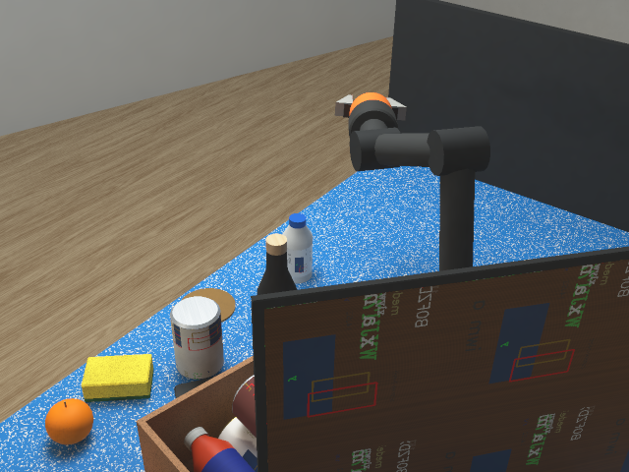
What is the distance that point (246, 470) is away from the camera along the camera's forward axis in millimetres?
882

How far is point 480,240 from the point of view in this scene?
1455mm

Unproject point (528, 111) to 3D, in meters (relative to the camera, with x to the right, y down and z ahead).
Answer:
(0.447, -0.260, 1.503)

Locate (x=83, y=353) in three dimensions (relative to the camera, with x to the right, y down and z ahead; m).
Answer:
(-0.783, 0.398, 2.506)

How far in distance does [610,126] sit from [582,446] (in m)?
0.822

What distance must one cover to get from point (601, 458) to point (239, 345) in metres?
0.593

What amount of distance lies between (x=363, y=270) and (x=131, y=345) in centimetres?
43.8

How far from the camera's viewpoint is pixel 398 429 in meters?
0.695

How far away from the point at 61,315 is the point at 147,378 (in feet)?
5.640

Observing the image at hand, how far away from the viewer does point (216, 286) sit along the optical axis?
1.318m

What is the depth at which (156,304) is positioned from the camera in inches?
107.27

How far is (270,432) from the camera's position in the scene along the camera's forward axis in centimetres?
65.5

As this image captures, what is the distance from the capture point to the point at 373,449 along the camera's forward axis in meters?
0.704

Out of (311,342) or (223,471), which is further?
(223,471)

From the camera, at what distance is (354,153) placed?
3.366ft

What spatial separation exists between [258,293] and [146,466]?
28.3cm

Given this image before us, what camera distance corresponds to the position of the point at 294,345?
0.602 metres

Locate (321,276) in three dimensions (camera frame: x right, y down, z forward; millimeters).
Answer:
(14, 75, 1347)

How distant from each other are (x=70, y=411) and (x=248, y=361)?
249mm
